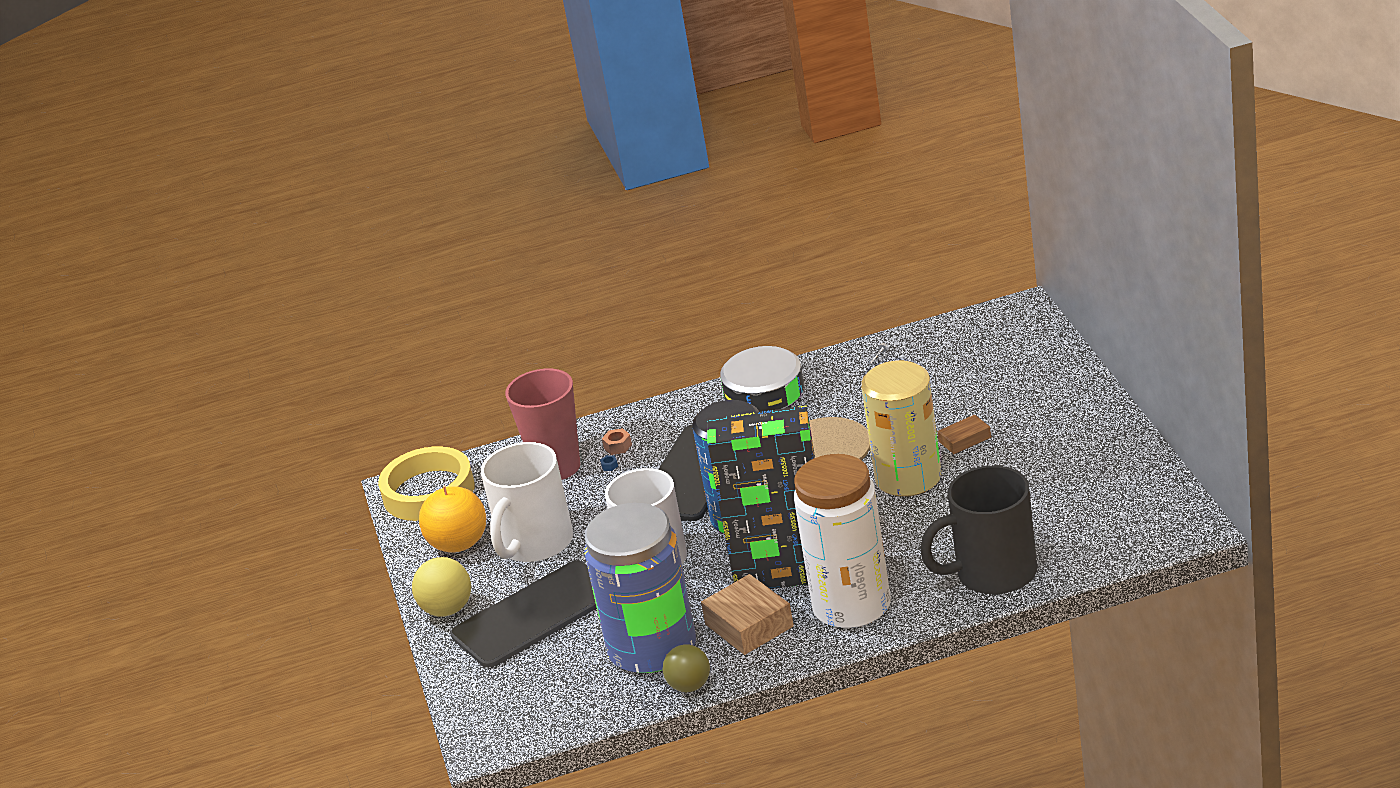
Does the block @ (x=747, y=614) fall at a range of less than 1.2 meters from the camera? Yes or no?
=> no
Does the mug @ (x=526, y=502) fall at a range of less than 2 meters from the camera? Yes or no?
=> no
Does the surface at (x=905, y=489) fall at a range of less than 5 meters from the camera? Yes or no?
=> yes
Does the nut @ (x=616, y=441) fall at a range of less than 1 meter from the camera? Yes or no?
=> no
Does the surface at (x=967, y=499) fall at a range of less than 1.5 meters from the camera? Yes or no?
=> no
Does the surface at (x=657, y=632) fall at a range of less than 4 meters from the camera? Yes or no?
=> yes
